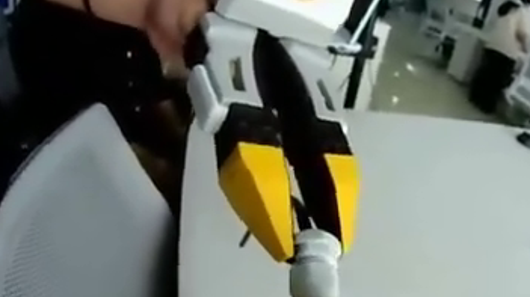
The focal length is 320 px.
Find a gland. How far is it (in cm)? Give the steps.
Position in the image: (313, 266)
Edges: (290, 267), (337, 269)
Span in pixels = √((337 - 290)² + (269 - 267)²) = 47 px
Physical span ≈ 1.8 cm
Distance from the camera = focal length × physical span / span in pixels = 320 × 1.8 / 47 = 12.3 cm
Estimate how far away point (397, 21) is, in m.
4.732
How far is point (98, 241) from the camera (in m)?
0.267
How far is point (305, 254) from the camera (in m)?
0.122
